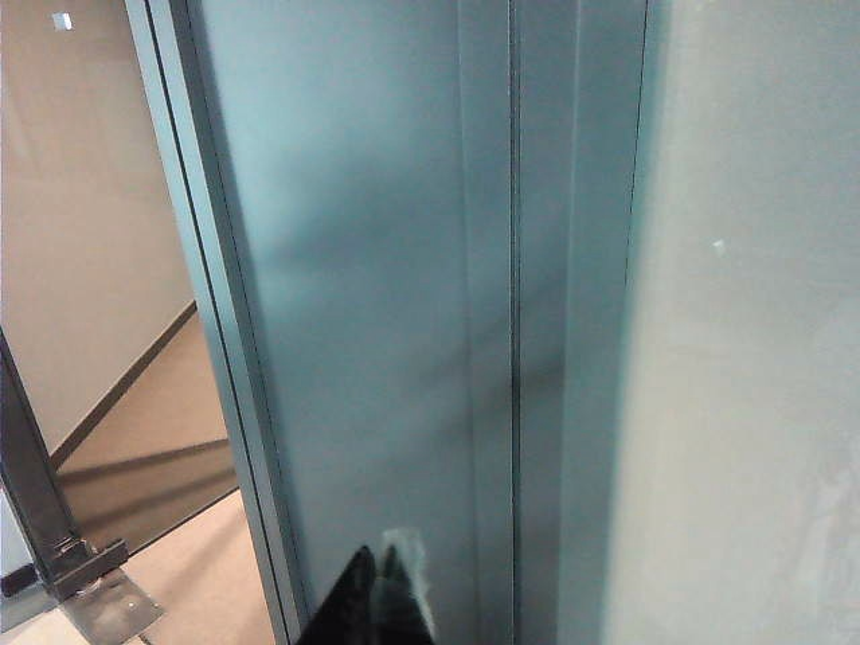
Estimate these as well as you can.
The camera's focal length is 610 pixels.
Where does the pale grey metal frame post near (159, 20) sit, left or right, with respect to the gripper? left
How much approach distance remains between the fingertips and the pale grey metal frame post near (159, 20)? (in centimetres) 34.5
